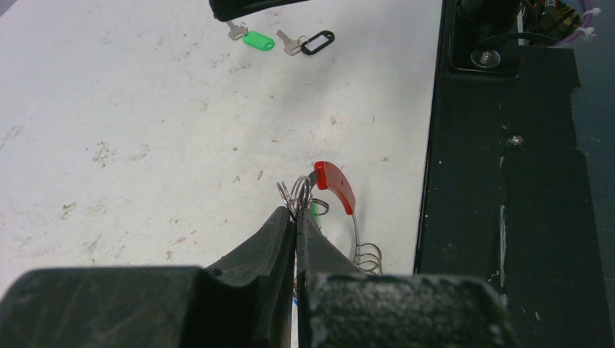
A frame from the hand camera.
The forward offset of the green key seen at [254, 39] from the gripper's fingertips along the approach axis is 320 mm.
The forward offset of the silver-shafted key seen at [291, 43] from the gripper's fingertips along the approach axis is 305 mm.
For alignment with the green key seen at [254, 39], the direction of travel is left.
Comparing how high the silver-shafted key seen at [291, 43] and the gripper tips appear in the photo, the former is higher.
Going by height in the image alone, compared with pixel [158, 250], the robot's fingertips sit higher.
